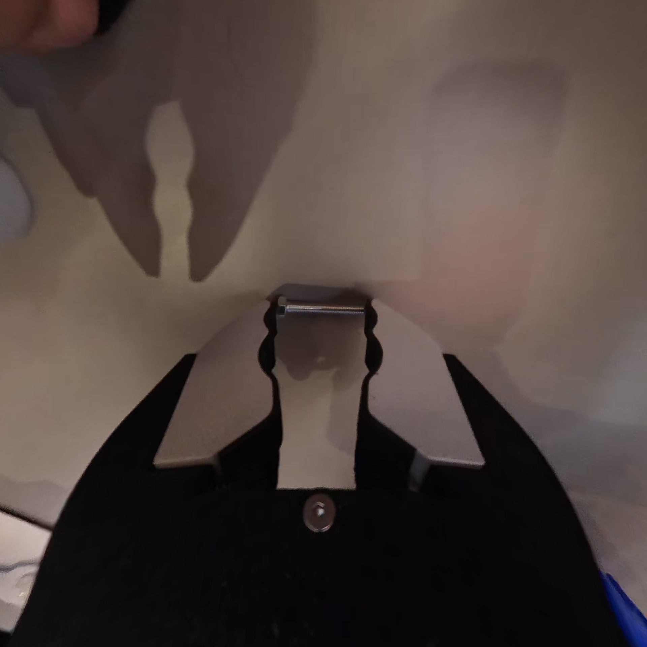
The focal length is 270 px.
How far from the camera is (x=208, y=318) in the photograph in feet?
0.49

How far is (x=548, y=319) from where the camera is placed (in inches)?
5.81

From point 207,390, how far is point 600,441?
25.8cm

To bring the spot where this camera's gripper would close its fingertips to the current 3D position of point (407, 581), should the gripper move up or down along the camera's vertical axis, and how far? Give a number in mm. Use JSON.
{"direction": "down", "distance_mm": 49}

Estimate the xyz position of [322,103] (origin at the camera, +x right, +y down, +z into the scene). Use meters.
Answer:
(0.000, -0.087, 0.107)

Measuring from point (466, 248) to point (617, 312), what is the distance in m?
0.09

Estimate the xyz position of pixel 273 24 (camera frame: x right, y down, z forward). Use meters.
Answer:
(-0.018, -0.107, 0.097)

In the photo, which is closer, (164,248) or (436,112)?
(436,112)

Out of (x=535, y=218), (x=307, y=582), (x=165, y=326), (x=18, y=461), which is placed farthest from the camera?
(x=18, y=461)

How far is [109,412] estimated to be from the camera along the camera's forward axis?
17.9 cm

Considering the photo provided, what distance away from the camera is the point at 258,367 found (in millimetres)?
86

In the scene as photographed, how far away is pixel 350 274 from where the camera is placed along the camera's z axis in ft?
0.45

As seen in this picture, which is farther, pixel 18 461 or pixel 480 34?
pixel 18 461

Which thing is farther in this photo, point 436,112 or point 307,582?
point 436,112

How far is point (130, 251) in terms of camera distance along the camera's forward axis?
133 mm

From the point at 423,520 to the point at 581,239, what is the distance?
15.3 centimetres

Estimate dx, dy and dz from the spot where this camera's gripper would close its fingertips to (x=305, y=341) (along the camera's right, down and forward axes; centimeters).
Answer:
(-0.9, 2.0, 1.2)

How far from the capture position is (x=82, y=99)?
0.11 metres

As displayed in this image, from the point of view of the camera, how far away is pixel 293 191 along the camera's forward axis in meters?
0.12

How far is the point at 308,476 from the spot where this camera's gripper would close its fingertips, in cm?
14.2

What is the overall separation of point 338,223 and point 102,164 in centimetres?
10.4

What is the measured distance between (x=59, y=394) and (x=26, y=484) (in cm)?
11.1

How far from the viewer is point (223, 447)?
63 millimetres

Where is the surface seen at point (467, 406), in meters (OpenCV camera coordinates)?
(0.039, 0.023, 0.074)

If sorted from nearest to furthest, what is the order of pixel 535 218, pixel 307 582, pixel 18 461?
pixel 307 582, pixel 535 218, pixel 18 461

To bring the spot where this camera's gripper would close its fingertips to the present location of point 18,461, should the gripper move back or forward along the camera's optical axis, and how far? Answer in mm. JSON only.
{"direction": "forward", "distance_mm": 57}

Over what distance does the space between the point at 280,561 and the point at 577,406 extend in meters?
0.21
